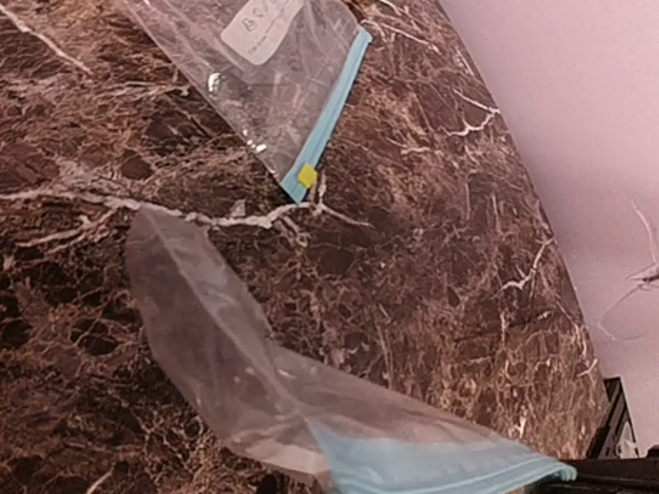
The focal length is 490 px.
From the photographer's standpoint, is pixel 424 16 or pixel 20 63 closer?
pixel 20 63

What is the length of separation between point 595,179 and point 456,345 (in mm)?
392

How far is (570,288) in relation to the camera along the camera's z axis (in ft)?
1.844

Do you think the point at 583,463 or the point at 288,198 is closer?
the point at 583,463

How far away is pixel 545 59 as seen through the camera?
601 millimetres

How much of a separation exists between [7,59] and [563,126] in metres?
0.636

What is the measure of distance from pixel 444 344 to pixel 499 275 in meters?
0.125

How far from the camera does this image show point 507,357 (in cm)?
39.5

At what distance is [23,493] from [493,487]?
15.6cm

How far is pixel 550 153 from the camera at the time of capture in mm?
626

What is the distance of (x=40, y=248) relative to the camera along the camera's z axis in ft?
0.572

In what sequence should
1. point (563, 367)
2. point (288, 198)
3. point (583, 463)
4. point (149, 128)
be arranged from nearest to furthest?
point (583, 463) < point (149, 128) < point (288, 198) < point (563, 367)

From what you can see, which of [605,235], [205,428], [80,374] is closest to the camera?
[80,374]

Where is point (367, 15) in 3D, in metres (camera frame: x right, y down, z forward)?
(0.039, -0.221, 0.435)

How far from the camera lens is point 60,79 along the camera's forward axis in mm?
202

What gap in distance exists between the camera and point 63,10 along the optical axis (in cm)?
21.3

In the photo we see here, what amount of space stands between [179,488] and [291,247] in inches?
5.51

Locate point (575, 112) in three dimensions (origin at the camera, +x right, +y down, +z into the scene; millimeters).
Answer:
(333, -177, 590)

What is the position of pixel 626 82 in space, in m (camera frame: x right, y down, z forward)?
(0.390, -0.208, 0.535)

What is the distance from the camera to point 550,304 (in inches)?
19.57

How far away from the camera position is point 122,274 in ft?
0.645

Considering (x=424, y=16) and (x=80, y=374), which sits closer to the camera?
(x=80, y=374)

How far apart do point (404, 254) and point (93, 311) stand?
0.215 meters
